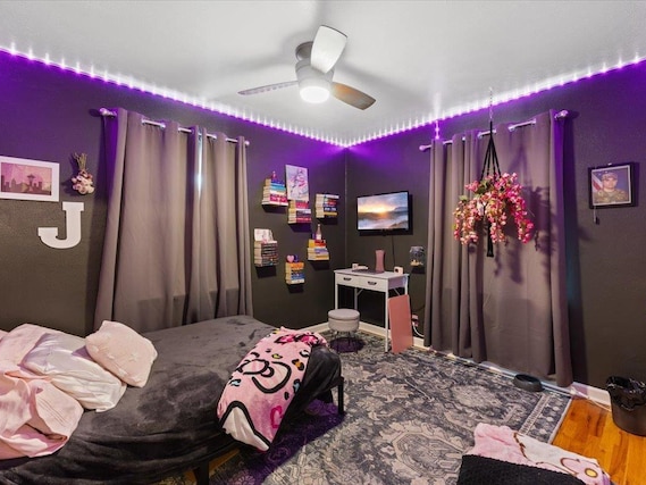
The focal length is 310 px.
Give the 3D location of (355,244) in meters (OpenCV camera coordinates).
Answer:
(0.46, 0.03, 4.28)

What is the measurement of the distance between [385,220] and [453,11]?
7.61 ft

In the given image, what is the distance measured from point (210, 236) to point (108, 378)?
1.67 metres

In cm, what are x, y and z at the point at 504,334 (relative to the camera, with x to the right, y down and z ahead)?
(166, 84, 282)

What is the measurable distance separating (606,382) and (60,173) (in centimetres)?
439

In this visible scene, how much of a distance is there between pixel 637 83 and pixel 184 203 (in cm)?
374

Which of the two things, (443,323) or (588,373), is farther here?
(443,323)

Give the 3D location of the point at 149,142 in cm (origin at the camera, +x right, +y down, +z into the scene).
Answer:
(-150, -86, 271)

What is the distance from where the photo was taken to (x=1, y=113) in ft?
7.20

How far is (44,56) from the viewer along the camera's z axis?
2287 millimetres

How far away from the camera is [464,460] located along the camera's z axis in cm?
153

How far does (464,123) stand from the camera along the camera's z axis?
10.5ft

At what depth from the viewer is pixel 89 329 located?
8.34ft

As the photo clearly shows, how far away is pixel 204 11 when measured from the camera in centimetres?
181

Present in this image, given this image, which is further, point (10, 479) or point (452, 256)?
point (452, 256)

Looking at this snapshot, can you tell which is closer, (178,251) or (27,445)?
(27,445)

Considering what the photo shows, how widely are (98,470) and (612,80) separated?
13.1 ft

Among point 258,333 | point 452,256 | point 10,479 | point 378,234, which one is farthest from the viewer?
point 378,234

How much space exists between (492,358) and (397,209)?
1.83 metres

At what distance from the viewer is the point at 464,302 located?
3.00 m

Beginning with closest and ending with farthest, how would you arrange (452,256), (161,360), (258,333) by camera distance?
(161,360) < (258,333) < (452,256)

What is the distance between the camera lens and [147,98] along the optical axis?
9.15ft

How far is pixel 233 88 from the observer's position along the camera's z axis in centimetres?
279
